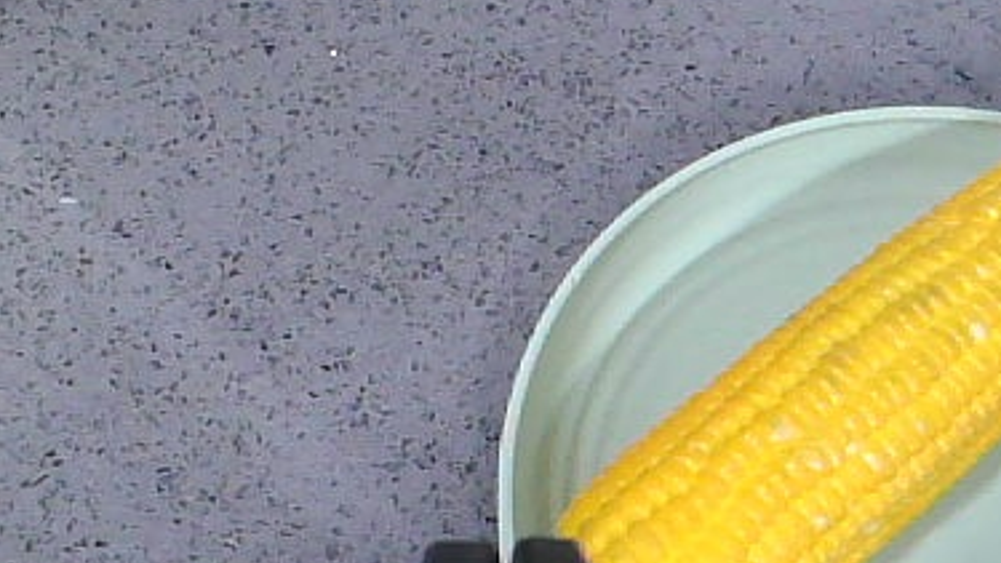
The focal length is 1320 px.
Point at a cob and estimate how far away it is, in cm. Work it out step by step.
Pixel: (754, 502)
Edge pixels: (843, 277), (986, 450)
Apparent size = √((986 − 843)² + (450 − 277)²) = 224 px
Physical size ≈ 4.6 cm
Distance = focal length × physical size / apparent size = 1320 × 4.6 / 224 = 27.1 cm
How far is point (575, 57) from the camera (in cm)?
36.2
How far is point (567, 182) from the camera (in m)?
0.343
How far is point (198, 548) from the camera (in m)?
0.301
